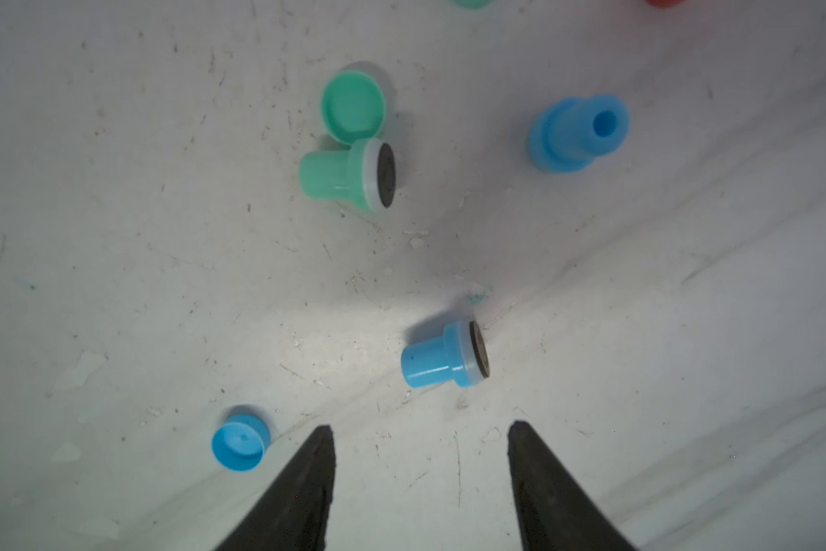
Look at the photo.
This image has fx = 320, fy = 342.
The straight-line distance between the gripper tips and the blue cap at 242,440 is 12.2 centimeters.
